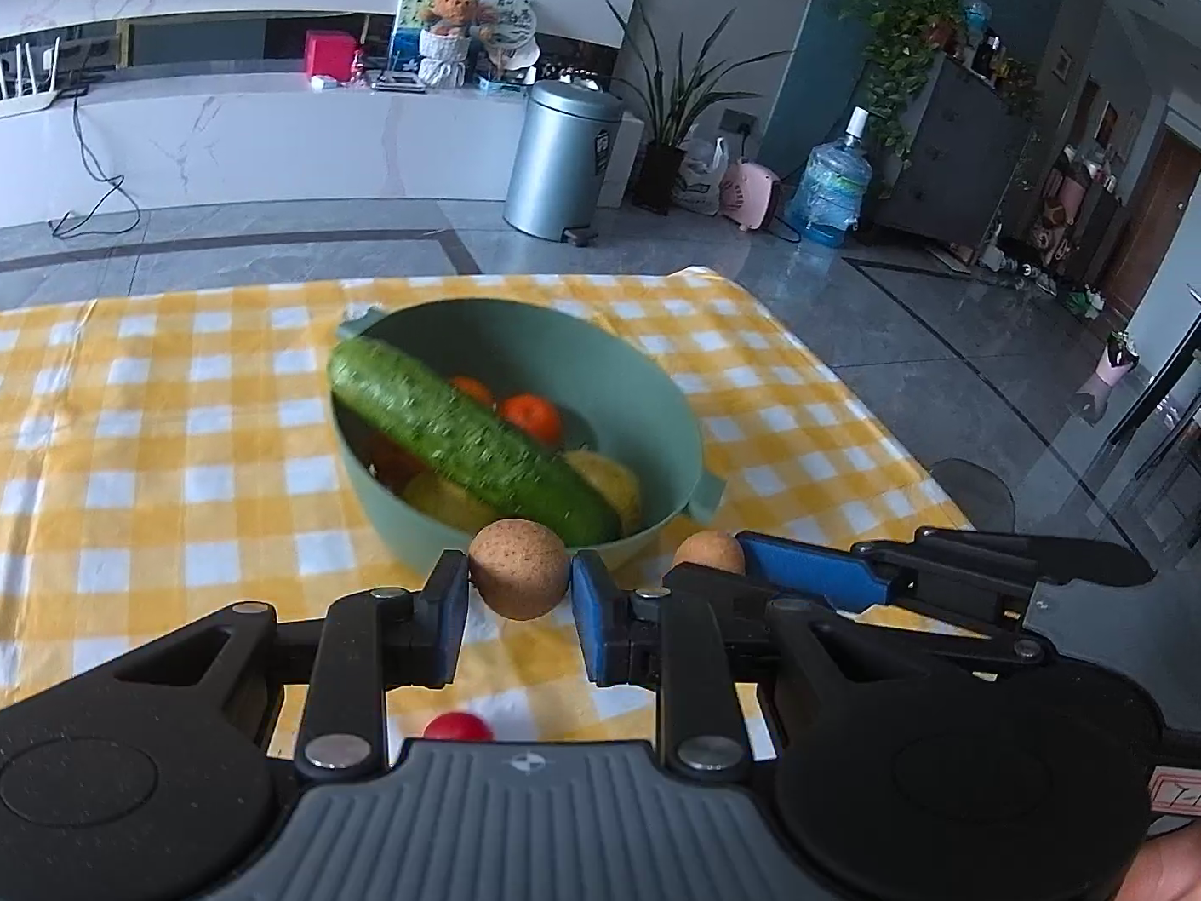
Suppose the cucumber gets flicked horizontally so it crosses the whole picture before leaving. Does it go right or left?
right
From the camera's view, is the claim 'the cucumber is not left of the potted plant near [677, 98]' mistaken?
yes
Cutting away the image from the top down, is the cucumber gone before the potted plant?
no
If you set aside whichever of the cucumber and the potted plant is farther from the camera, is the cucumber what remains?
yes
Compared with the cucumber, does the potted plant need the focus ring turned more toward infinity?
yes
